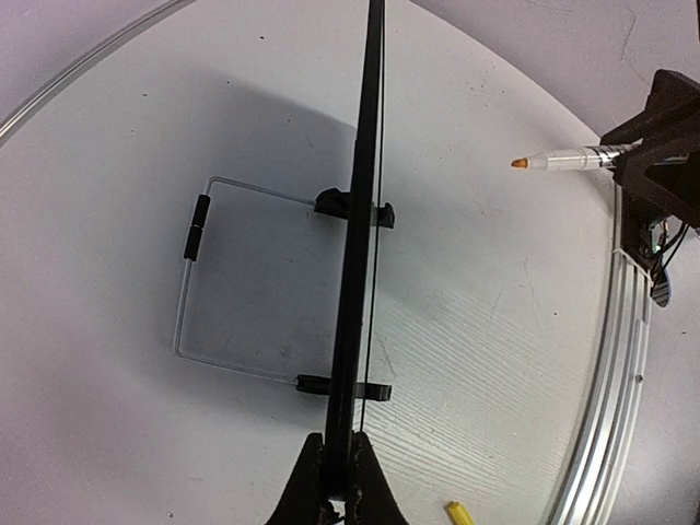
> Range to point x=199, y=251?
The z-distance from the camera to point x=199, y=251 is 29.8 cm.
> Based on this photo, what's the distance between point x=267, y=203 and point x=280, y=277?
The segment joining point x=267, y=203 and point x=280, y=277 has a length of 7.0 cm.
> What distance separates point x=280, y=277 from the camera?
From where the picture was taken, point x=280, y=277 is about 30.8 cm away.
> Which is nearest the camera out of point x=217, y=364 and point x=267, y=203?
When point x=217, y=364 and point x=267, y=203 are compared by distance to the camera, the closer is point x=217, y=364.
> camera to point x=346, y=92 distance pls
From the lens, point x=346, y=92 is about 41.1 cm away.
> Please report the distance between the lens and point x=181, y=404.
Point x=181, y=404 lies at roughly 24.9 cm from the camera.
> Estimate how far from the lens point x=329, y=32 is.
Measured from the camera, point x=329, y=32 is 45.6 cm away.
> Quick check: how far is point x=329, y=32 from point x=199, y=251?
The distance separating point x=329, y=32 and point x=199, y=251 is roughly 36.0 cm.
